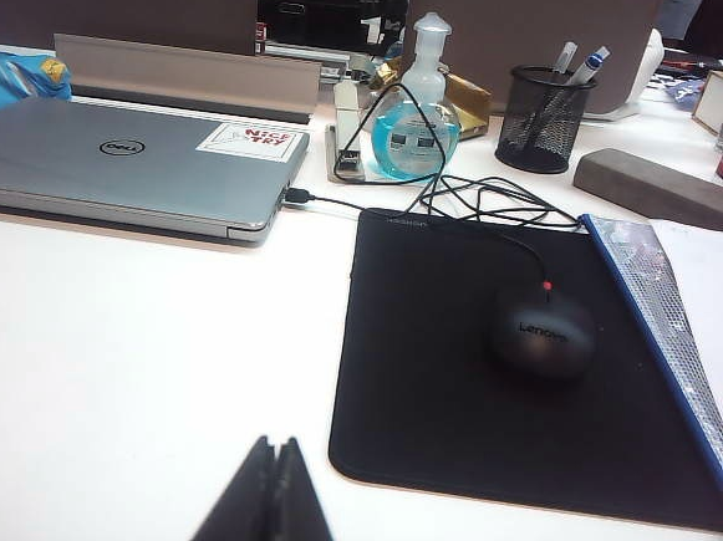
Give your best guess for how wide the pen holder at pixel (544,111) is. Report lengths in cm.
8
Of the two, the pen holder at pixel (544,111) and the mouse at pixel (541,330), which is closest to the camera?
mouse
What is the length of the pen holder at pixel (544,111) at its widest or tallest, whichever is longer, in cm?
12
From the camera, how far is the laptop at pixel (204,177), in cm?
50
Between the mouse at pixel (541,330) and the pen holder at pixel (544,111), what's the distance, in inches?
14
